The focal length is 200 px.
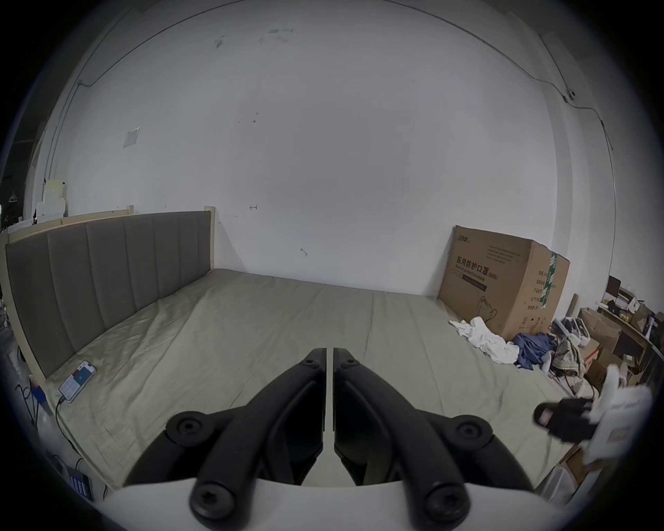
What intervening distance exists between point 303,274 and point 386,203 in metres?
0.645

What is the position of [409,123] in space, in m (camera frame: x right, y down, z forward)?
(0.476, -0.881, 0.939)

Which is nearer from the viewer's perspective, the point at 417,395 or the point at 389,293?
the point at 417,395

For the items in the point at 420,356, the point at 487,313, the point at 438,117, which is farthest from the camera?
the point at 438,117

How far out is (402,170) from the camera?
3.353 ft

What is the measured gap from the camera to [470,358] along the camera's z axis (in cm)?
56.1

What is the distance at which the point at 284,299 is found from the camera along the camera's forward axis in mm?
867

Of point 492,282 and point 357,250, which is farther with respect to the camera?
point 357,250

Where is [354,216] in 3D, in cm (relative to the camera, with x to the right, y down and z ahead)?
(12.6, -28.2, 109.3)

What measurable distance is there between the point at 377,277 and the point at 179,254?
1.099 metres

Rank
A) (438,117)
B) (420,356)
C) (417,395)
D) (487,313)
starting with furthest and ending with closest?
(438,117) → (487,313) → (420,356) → (417,395)

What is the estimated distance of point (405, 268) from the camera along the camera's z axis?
1178 mm

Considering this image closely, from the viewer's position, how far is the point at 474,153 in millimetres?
971

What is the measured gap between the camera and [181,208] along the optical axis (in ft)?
3.398

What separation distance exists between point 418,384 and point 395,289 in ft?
2.624

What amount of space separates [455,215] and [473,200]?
0.641 ft

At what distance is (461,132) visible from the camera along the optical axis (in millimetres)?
937

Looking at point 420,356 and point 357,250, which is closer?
point 420,356

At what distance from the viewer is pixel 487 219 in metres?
1.092

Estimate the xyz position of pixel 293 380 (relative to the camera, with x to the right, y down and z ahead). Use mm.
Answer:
(-17, 49, 75)

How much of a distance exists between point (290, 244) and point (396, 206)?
26.05 inches

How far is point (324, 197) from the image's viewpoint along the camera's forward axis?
1061 millimetres

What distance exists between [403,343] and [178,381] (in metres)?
0.700
